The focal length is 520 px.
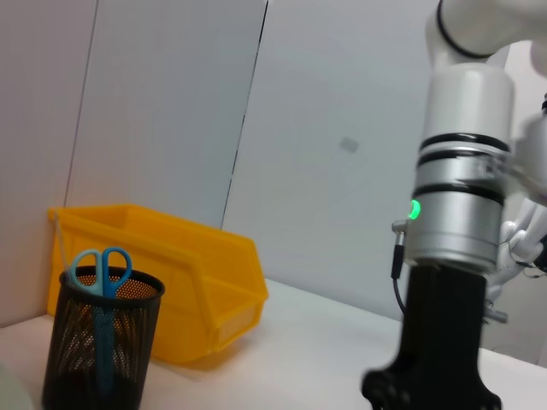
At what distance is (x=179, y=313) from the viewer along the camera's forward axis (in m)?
0.500

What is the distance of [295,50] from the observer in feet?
2.938

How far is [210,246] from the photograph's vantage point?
627mm

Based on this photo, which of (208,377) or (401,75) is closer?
(208,377)

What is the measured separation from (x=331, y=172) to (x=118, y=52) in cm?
41.9

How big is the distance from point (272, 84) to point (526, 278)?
2.034 metres

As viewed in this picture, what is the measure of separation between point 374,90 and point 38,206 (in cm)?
55.3

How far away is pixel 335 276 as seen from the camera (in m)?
0.889

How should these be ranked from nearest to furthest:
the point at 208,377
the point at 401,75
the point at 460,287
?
the point at 460,287
the point at 208,377
the point at 401,75

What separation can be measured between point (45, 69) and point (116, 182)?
0.590ft

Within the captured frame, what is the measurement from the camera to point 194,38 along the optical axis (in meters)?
0.728

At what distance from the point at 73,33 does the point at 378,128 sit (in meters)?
0.503

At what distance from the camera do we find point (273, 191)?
92.1 cm

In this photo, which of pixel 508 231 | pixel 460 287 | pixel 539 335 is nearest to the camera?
pixel 460 287

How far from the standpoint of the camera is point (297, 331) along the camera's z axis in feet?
2.254

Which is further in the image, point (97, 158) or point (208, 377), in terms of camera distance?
point (97, 158)

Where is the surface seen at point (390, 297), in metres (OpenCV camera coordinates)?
(0.201, 0.149, 0.859)

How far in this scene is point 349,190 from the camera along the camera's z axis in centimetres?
87.6

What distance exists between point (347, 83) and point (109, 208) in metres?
0.451

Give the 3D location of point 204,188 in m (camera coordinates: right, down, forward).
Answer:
(-0.106, -0.032, 0.868)

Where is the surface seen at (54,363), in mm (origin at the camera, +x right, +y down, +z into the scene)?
(-160, 117, 394)

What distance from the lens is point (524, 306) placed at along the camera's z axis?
2464 mm

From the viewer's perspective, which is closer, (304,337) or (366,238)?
(304,337)
